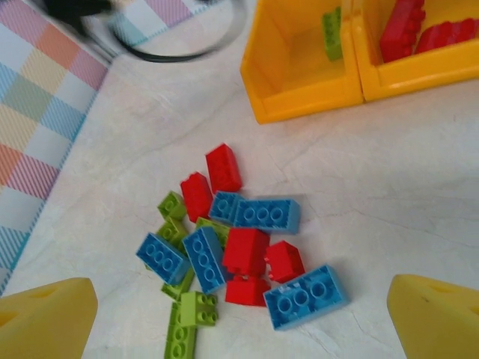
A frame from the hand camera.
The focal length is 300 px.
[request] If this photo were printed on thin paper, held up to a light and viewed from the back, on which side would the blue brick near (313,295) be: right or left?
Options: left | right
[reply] left
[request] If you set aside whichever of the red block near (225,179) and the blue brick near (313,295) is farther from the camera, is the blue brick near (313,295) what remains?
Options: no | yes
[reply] yes
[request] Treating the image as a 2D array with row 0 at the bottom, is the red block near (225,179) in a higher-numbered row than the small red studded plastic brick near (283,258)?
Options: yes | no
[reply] yes
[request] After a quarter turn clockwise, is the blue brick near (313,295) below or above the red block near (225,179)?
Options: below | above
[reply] below
